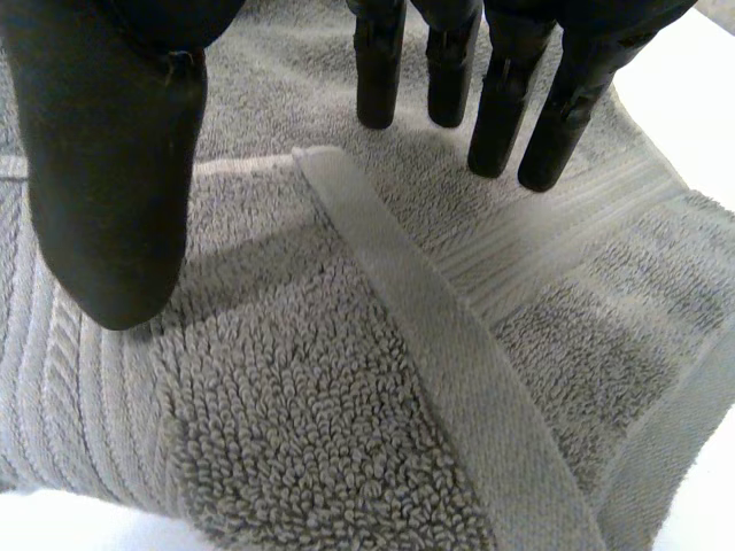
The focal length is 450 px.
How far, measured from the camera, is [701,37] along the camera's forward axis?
0.458 meters

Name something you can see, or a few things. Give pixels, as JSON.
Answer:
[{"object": "flat woven band", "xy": [442, 333]}]
